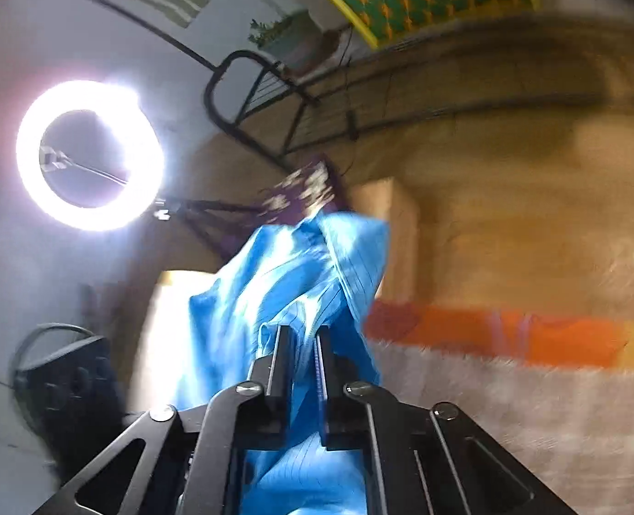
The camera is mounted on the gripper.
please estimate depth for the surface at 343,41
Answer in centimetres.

50.1 cm or so.

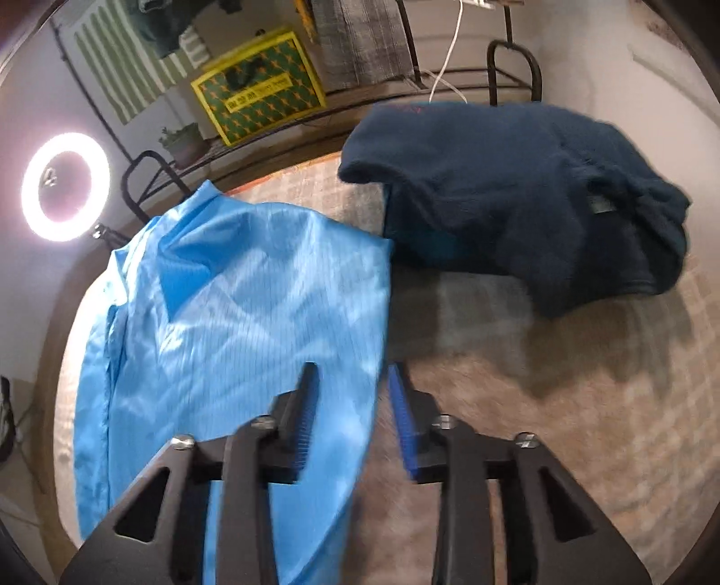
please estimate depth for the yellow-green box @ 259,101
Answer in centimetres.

59.9 cm or so.

